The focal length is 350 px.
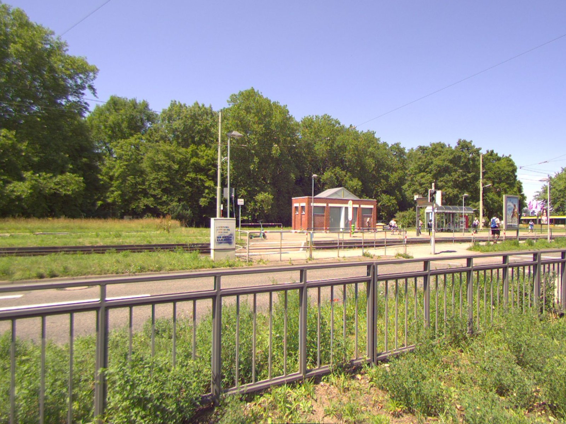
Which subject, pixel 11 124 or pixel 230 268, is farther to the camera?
pixel 11 124

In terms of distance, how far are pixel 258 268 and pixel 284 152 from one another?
5376cm

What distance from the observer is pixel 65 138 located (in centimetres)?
4172

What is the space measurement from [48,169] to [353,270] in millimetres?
44657

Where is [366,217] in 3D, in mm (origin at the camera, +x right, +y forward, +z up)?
(8459, 34695, -576)

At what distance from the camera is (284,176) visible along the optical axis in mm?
59596

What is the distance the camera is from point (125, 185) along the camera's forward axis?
154ft

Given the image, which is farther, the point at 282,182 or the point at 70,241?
the point at 282,182

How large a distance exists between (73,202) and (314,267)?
41.1m

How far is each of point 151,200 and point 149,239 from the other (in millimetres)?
30398

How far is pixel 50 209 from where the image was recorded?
136 feet

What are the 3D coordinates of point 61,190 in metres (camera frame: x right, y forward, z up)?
(-22.92, 37.54, 2.12)

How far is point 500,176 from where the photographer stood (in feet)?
207

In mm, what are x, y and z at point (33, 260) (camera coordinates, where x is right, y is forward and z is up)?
(-6524, 9525, -1233)

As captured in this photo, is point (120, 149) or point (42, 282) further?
point (120, 149)

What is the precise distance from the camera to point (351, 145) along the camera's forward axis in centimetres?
6905

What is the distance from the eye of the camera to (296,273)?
9853 millimetres

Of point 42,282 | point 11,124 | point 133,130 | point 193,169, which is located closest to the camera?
point 42,282

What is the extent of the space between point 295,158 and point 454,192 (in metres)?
28.6

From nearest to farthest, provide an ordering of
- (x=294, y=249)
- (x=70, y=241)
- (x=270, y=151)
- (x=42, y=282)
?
(x=42, y=282), (x=294, y=249), (x=70, y=241), (x=270, y=151)

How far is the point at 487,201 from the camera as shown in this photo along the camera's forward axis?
205ft

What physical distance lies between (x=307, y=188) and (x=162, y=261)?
5890 cm

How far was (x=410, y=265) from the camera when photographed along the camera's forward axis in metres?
11.5
